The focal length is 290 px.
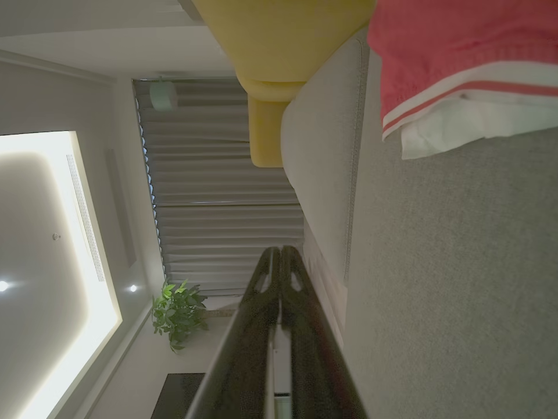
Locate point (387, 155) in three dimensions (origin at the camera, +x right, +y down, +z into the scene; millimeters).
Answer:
(106, -52, 286)

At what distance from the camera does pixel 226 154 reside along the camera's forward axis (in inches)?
143.77

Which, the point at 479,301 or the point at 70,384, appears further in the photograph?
the point at 70,384

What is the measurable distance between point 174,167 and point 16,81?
1.75 metres

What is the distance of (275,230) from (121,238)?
198.0cm

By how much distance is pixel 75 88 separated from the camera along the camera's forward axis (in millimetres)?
2781

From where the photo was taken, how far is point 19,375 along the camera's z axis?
85.65 inches

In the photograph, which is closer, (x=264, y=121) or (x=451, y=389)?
(x=451, y=389)

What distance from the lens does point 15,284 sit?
7.235 ft

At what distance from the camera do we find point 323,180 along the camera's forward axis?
27.65 inches

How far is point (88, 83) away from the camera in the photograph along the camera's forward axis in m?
2.97

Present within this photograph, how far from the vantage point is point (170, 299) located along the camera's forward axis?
3391mm

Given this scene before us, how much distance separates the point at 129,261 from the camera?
371.2cm

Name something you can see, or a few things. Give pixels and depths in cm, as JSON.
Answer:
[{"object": "potted plant", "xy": [179, 314], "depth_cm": 333.3}, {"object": "garment", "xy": [498, 70], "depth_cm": 11.3}]

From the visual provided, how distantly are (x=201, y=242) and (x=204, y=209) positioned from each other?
1.620 ft

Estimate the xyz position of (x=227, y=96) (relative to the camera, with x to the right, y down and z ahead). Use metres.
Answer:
(-0.603, -1.313, 3.463)

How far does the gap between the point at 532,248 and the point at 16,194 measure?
120.81 inches

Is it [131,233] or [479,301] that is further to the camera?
[131,233]
